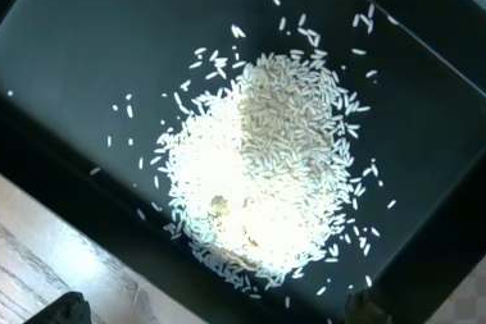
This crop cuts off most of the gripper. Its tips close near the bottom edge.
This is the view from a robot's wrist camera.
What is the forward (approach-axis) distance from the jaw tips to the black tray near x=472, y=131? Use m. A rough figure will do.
0.14 m.
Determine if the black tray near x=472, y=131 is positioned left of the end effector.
No.
